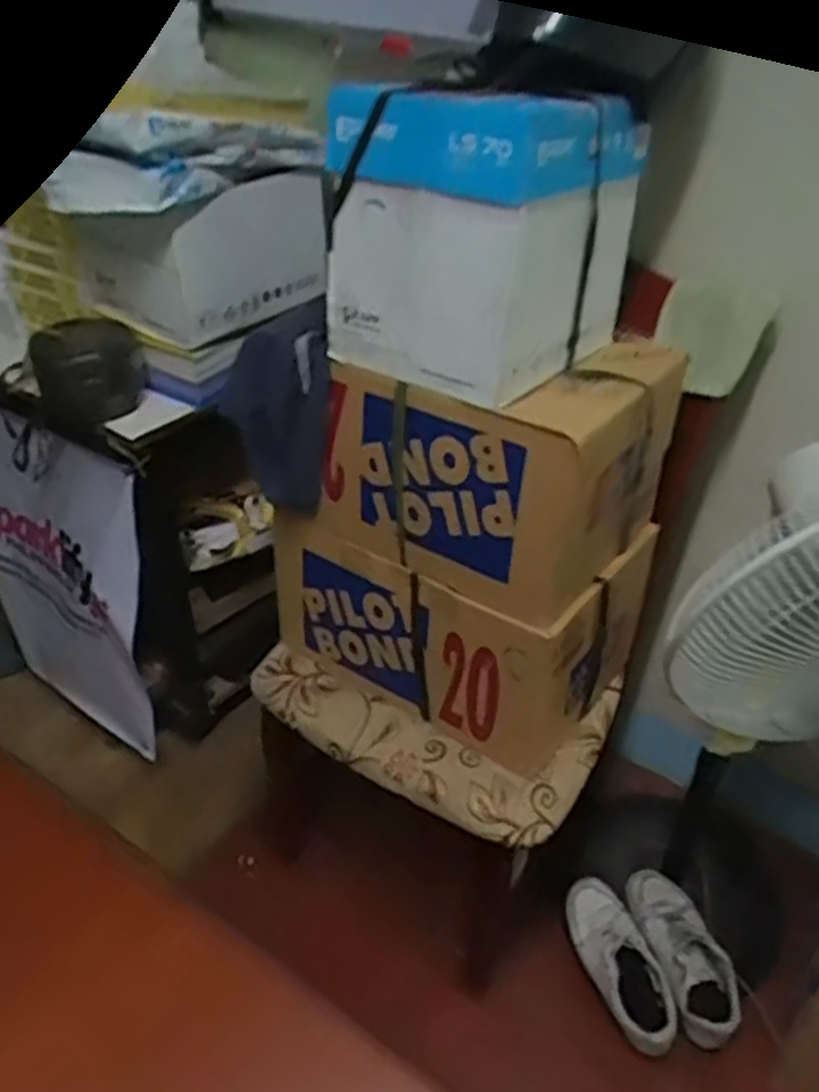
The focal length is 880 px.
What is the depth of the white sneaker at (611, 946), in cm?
133.1
